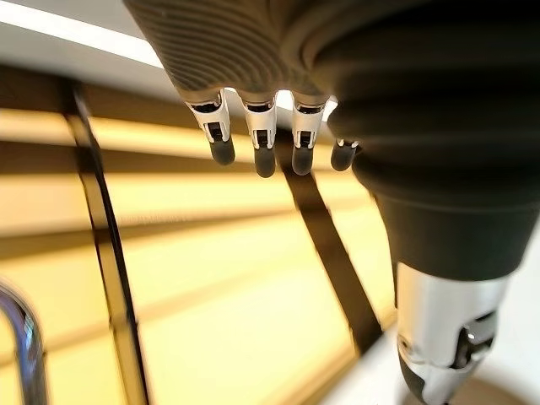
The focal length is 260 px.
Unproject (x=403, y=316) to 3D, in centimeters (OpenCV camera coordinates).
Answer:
(4.6, 3.6, 9.5)

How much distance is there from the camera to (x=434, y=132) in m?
0.055

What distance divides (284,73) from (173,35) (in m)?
0.033

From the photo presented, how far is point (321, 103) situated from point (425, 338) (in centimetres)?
11.1

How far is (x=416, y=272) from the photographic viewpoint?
0.081 m

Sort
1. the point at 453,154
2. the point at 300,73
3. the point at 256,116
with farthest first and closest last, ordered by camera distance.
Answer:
1. the point at 256,116
2. the point at 300,73
3. the point at 453,154

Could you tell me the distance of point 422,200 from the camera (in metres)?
0.065

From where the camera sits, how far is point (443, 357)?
0.299 ft

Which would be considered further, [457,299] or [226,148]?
[226,148]

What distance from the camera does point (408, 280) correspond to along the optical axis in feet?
0.280

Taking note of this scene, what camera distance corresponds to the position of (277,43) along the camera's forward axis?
0.069 metres

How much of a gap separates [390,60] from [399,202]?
0.034m

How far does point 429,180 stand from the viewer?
63 mm

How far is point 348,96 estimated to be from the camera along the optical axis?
0.065 meters

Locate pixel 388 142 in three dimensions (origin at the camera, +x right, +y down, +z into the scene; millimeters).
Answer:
(26, -18, 63)

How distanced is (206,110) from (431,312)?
128 mm

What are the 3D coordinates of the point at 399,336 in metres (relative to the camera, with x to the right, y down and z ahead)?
(0.048, 0.046, 0.103)

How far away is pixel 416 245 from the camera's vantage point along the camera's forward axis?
3.00 inches

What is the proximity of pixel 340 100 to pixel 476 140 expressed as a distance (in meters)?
0.031

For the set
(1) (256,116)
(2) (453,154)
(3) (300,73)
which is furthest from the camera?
(1) (256,116)

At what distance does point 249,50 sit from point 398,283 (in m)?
0.088

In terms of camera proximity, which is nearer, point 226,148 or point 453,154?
point 453,154

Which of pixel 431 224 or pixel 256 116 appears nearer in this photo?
pixel 431 224
